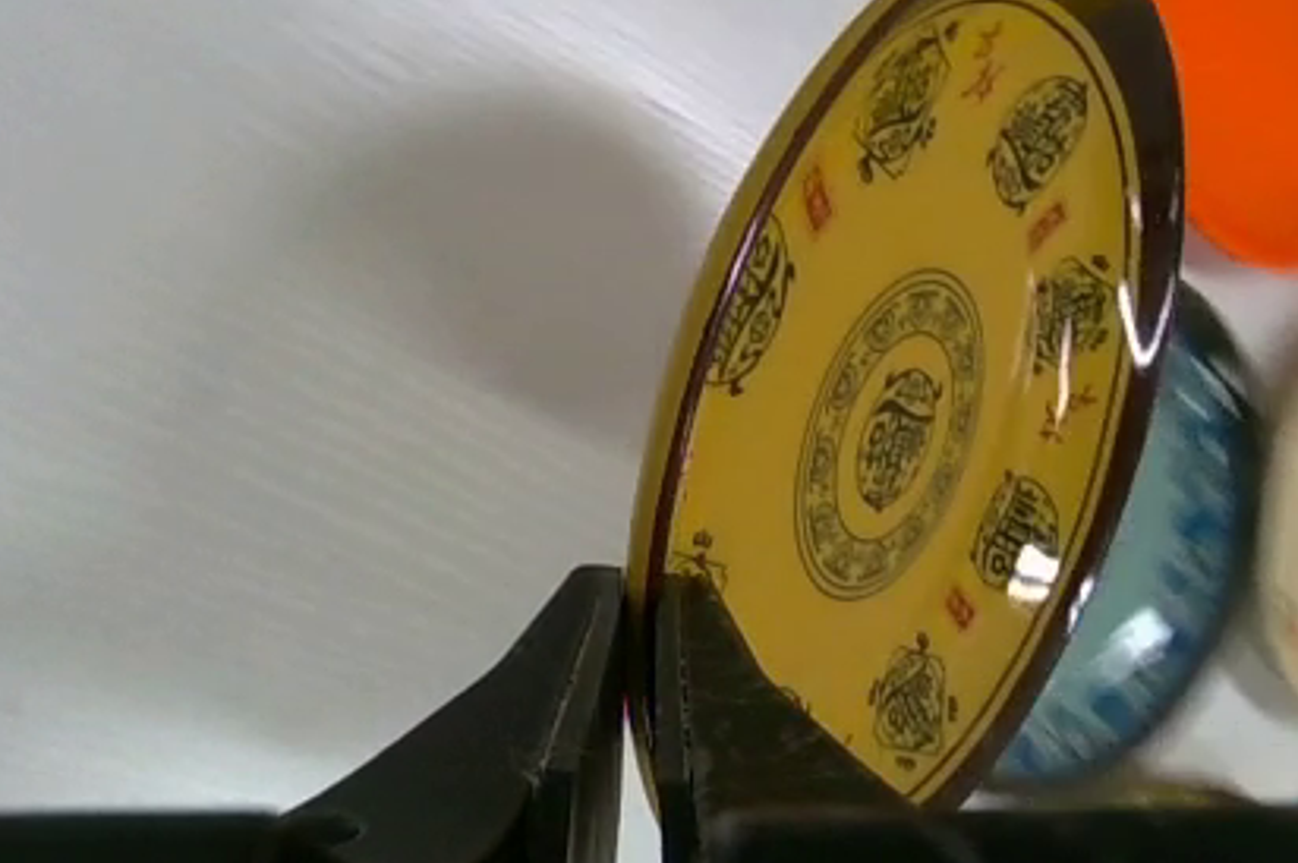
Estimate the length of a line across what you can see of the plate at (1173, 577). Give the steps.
Physical size ≈ 13.4 cm
Opposite edges: (1080, 781), (1243, 360)
Size in pixels = sqrt((1243 - 1080)^2 + (781 - 360)^2) = 451 px
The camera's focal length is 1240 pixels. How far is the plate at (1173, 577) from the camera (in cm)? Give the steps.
Depth = focal length * physical size / size in pixels = 1240 * 13.4 / 451 = 36.8 cm
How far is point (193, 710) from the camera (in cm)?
24.8
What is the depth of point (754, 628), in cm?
16.1
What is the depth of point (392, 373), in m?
0.256
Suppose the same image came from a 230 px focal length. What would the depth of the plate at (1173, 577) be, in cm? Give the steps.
Depth = focal length * physical size / size in pixels = 230 * 13.4 / 451 = 6.8 cm
